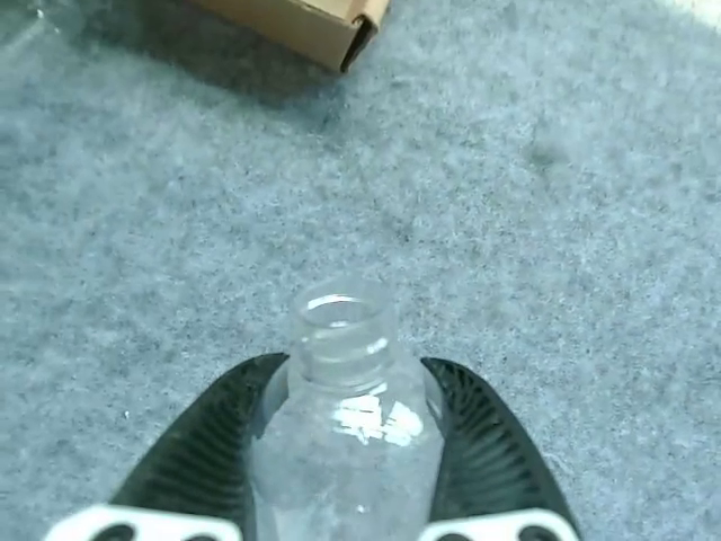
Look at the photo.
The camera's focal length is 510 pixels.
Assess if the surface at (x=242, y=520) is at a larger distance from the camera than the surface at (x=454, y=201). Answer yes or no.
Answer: no
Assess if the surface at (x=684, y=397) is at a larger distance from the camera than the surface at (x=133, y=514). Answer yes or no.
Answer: yes
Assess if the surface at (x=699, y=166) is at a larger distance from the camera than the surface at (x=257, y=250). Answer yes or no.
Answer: yes
